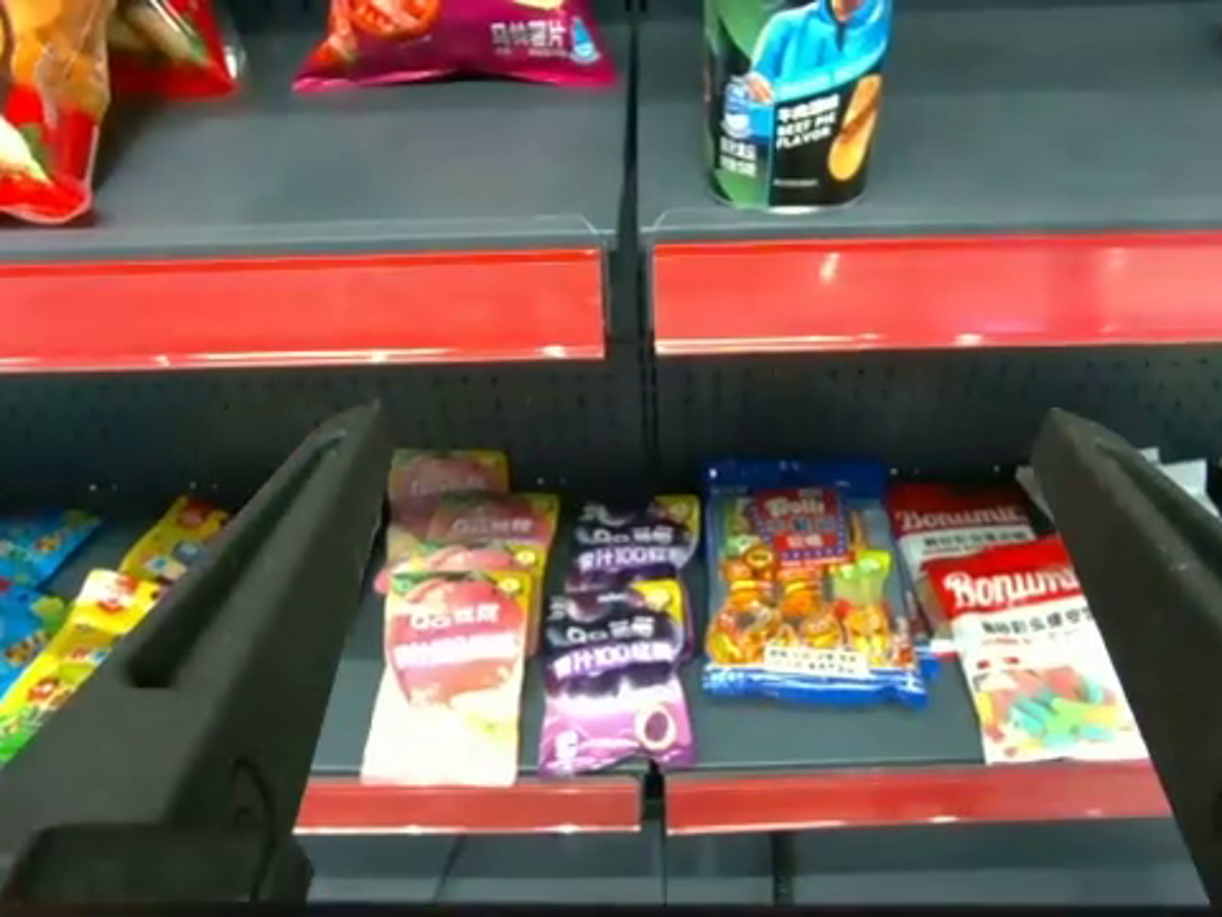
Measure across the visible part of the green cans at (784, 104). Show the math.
Actual size: about 6.2 cm
Opposite edges: (709, 104), (879, 104)
Size in the image = 879 - 709 = 170 px
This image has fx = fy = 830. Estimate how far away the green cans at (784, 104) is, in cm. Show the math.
Depth = focal length * actual size / size in the image = 830 * 6.2 / 170 = 30.3 cm
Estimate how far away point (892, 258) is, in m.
0.29
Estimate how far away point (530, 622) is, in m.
0.65
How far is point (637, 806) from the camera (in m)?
0.58
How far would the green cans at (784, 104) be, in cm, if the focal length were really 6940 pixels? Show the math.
Depth = focal length * actual size / size in the image = 6940 * 6.2 / 170 = 253.1 cm
